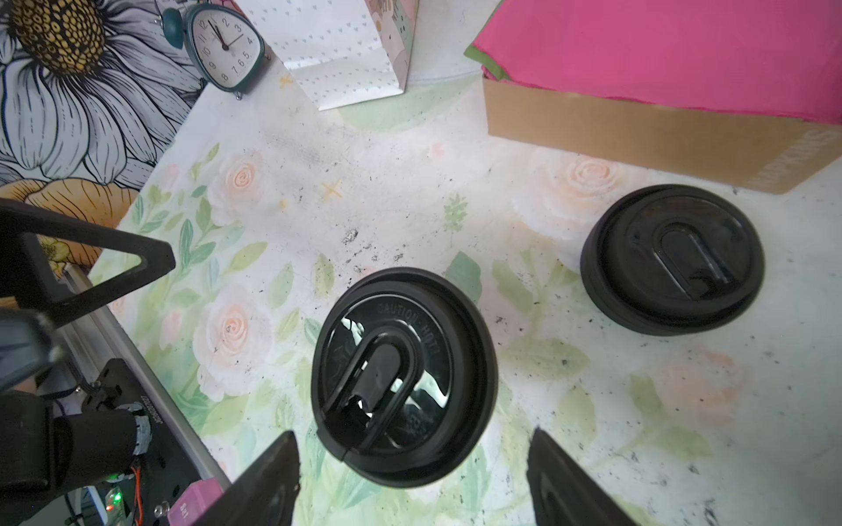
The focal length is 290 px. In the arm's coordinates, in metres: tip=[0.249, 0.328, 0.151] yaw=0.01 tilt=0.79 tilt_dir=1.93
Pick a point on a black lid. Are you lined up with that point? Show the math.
Black lid: at (404, 362)
Spot straight below the gripper: (435, 427)
Offset right in the picture ≈ -0.013 m
Offset up in the picture ≈ 0.023 m
Picture right, in the arm's axes = (cos(yaw), sin(yaw)) = (cos(0.01), sin(0.01)) = (1.000, 0.010)
Picture up, in the arm's axes = (-sin(yaw), cos(yaw)) = (-0.010, 1.000)
Move = offset right × picture right + offset up × picture up = -0.013 × (1.000, 0.010) + 0.023 × (-0.010, 1.000) = (-0.013, 0.023) m
New position = tip + move = (0.249, 0.328) + (-0.013, 0.023) = (0.236, 0.351) m
Length of the move = √((-0.013)² + 0.023²) = 0.026 m
Lined up (within 0.02 m)? 0.026 ≥ 0.02, so no
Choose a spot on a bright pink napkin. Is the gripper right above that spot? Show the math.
Bright pink napkin: at (723, 55)
Spot straight below the gripper: (435, 427)
Offset right in the picture ≈ 0.170 m
Offset up in the picture ≈ 0.200 m
Picture right, in the arm's axes = (cos(yaw), sin(yaw)) = (cos(0.01), sin(0.01)) = (1.000, 0.010)
Picture up, in the arm's axes = (-sin(yaw), cos(yaw)) = (-0.010, 1.000)
Move = offset right × picture right + offset up × picture up = 0.170 × (1.000, 0.010) + 0.200 × (-0.010, 1.000) = (0.168, 0.202) m
New position = tip + move = (0.249, 0.328) + (0.168, 0.202) = (0.417, 0.530) m
Length of the move = √(0.168² + 0.202²) = 0.263 m
Lined up (within 0.02 m)? 0.263 ≥ 0.02, so no
